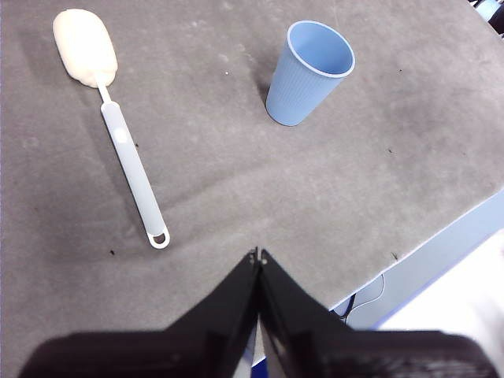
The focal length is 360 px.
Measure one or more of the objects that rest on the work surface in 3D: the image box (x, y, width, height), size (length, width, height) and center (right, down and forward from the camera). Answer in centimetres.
- white spatula: [53, 9, 117, 240], [26.6, 5.0, 5.0], [-13.5, -7.0, 37.3] cm

